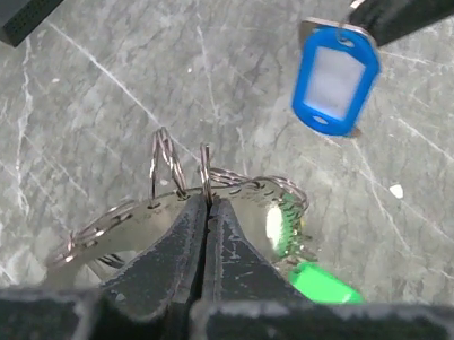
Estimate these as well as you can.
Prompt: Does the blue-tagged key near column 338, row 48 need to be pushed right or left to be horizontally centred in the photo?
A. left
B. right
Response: A. left

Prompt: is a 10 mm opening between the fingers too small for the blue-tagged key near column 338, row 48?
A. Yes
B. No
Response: A. Yes

